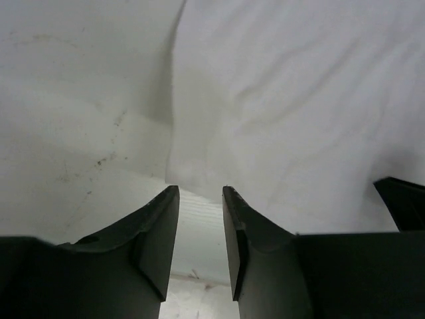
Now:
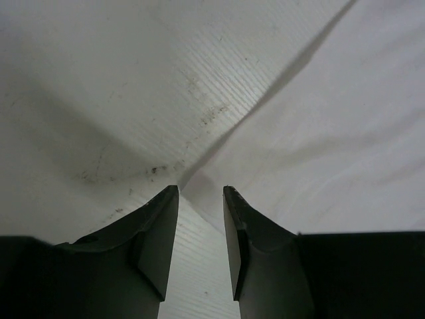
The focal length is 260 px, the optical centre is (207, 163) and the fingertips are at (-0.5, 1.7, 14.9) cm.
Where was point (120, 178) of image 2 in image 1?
[81, 173]
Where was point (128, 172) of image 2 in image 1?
[85, 168]
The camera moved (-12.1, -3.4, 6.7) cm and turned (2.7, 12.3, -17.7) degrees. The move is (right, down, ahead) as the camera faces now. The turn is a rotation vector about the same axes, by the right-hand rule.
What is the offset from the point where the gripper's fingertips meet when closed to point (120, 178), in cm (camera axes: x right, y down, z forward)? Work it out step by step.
In image 1: (81, 173)
Lens distortion: small
With the camera's turn undone = (81, 173) rotated by (-2.7, -12.3, 17.7) degrees = (5, 134)
Parallax in x = 5 - 120 = -115 px
Pixels from centre = 5 - 207 = -202 px
Depth = (focal length * move right - pixels from centre * move ahead) / parallax = (260 * (-12.1) - (-202) * 6.7) / (-115) = (-3146 - (-1353.4)) / (-115) = -1792.6 / (-115) = 15.6 cm
Right of the camera = (x - centre x) * depth / focal length = (120 - 207) * 15.6 / 260 = -5.2 cm
Down from the camera = (y - centre y) * depth / focal length = (178 - 163) * 15.6 / 260 = 0.9 cm
From the fingertips = (right, down, depth) - fingertips = (-5.2, 0.9, 15.6) - (-0.5, 1.7, 14.9) = (-4.7, -0.8, 0.7) cm
Is that point where the fingertips would close? maybe
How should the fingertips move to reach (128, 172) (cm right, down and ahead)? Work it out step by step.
In image 1: (85, 168)
Lens distortion: small
With the camera's turn undone = (85, 168) rotated by (-2.7, -12.3, 17.7) degrees = (12, 130)
Parallax in x = 12 - 128 = -116 px
Pixels from centre = 12 - 207 = -195 px
Depth = (focal length * move right - pixels from centre * move ahead) / parallax = (260 * (-12.1) - (-195) * 6.7) / (-116) = (-3146 - (-1306.5)) / (-116) = -1839.5 / (-116) = 15.9 cm
Right of the camera = (x - centre x) * depth / focal length = (128 - 207) * 15.9 / 260 = -4.8 cm
Down from the camera = (y - centre y) * depth / focal length = (172 - 163) * 15.9 / 260 = 0.6 cm
From the fingertips = (right, down, depth) - fingertips = (-4.8, 0.6, 15.9) - (-0.5, 1.7, 14.9) = (-4.3, -1.1, 1.0) cm
Is that point where the fingertips would close? maybe
